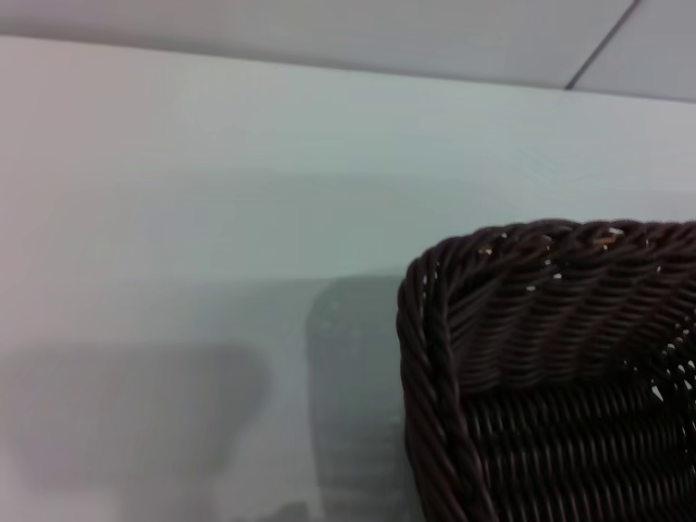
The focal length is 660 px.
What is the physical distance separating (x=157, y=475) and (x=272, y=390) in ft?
0.20

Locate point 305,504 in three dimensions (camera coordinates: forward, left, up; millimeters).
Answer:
(278, 15, -100)

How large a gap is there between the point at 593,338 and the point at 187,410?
0.19 metres

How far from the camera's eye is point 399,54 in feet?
1.42

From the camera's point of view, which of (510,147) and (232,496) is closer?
(232,496)

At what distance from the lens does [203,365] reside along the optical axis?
11.70 inches

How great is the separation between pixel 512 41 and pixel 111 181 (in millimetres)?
271

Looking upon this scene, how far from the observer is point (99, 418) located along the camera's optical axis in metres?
0.27

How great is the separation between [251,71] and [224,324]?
174mm

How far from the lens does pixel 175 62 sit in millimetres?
392

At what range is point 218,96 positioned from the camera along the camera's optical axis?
387 mm

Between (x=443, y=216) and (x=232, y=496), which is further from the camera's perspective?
(x=443, y=216)

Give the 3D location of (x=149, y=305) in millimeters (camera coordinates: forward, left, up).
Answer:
(306, 88, -19)

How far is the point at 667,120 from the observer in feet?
1.62

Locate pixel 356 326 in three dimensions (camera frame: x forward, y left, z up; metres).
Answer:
(0.329, -0.008, -0.031)

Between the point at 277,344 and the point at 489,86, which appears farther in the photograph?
the point at 489,86

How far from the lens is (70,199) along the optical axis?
0.32m

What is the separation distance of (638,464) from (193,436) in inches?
8.44

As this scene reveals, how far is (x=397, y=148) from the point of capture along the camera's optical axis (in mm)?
404

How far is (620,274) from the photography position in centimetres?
28.4

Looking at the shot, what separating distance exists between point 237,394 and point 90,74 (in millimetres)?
202
